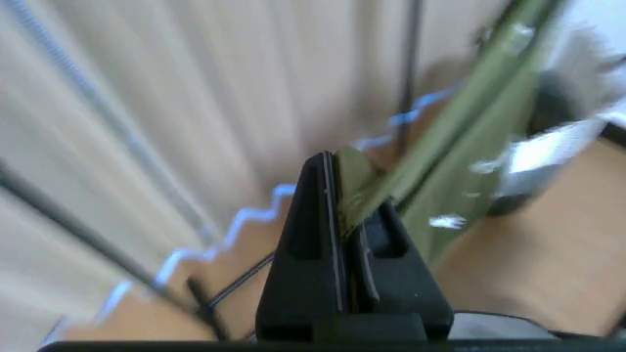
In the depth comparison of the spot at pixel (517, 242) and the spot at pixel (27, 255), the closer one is the spot at pixel (27, 255).
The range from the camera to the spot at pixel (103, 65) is 23.0 inches.
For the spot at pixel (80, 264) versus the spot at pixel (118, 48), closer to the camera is the spot at pixel (118, 48).
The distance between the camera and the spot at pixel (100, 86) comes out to 23.3 inches.
